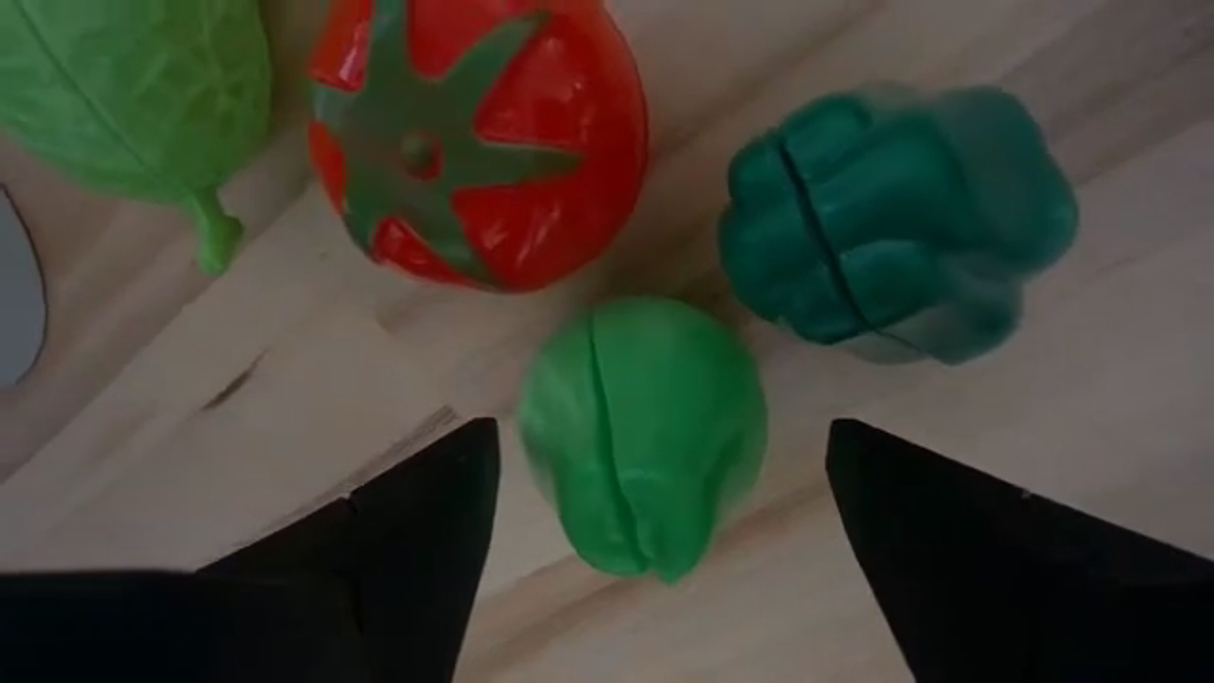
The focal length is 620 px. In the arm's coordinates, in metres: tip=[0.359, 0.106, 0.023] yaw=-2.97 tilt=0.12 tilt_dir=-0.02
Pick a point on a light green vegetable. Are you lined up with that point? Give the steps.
Light green vegetable: at (645, 456)
Going straight down, the gripper lands at: (667, 453)
Offset right in the picture ≈ -0.004 m
Offset up in the picture ≈ 0.008 m
Picture right, in the arm's axes = (cos(yaw), sin(yaw)) = (cos(-2.97), sin(-2.97)) = (-0.985, -0.171)
Picture up, in the arm's axes = (-sin(yaw), cos(yaw)) = (0.171, -0.985)
Move = offset right × picture right + offset up × picture up = -0.004 × (-0.985, -0.171) + 0.008 × (0.171, -0.985) = (0.005, -0.007) m
Target = tip + move = (0.359, 0.106) + (0.005, -0.007) = (0.364, 0.099) m
Distance to move = √(0.005² + (-0.007)²) = 0.009 m
Lined up (within 0.02 m)? 0.009 < 0.02, so yes
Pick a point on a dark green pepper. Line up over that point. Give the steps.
Dark green pepper: at (892, 217)
Going straight down, the gripper lands at: (667, 453)
Offset right in the picture ≈ 0.026 m
Offset up in the picture ≈ 0.044 m
Picture right, in the arm's axes = (cos(yaw), sin(yaw)) = (cos(-2.97), sin(-2.97)) = (-0.985, -0.171)
Picture up, in the arm's axes = (-sin(yaw), cos(yaw)) = (0.171, -0.985)
Move = offset right × picture right + offset up × picture up = 0.026 × (-0.985, -0.171) + 0.044 × (0.171, -0.985) = (-0.018, -0.048) m
Target = tip + move = (0.359, 0.106) + (-0.018, -0.048) = (0.341, 0.058) m
Distance to move = √((-0.018)² + (-0.048)²) = 0.051 m
Lined up already (within 0.02 m)? 0.051 ≥ 0.02, so no
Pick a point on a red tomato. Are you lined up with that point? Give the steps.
Red tomato: at (475, 141)
Going straight down, the gripper lands at: (667, 453)
Offset right in the picture ≈ -0.026 m
Offset up in the picture ≈ 0.053 m
Picture right, in the arm's axes = (cos(yaw), sin(yaw)) = (cos(-2.97), sin(-2.97)) = (-0.985, -0.171)
Picture up, in the arm's axes = (-sin(yaw), cos(yaw)) = (0.171, -0.985)
Move = offset right × picture right + offset up × picture up = -0.026 × (-0.985, -0.171) + 0.053 × (0.171, -0.985) = (0.035, -0.048) m
Target = tip + move = (0.359, 0.106) + (0.035, -0.048) = (0.394, 0.058) m
Distance to move = √(0.035² + (-0.048)²) = 0.059 m
Lined up (within 0.02 m)? 0.059 ≥ 0.02, so no
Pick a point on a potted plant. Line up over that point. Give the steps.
Potted plant: at (131, 86)
Going straight down, the gripper lands at: (667, 453)
Offset right in the picture ≈ -0.084 m
Offset up in the picture ≈ 0.062 m
Picture right, in the arm's axes = (cos(yaw), sin(yaw)) = (cos(-2.97), sin(-2.97)) = (-0.985, -0.171)
Picture up, in the arm's axes = (-sin(yaw), cos(yaw)) = (0.171, -0.985)
Move = offset right × picture right + offset up × picture up = -0.084 × (-0.985, -0.171) + 0.062 × (0.171, -0.985) = (0.093, -0.047) m
Target = tip + move = (0.359, 0.106) + (0.093, -0.047) = (0.452, 0.059) m
Distance to move = √(0.093² + (-0.047)²) = 0.104 m
Lined up already (within 0.02 m)? 0.104 ≥ 0.02, so no
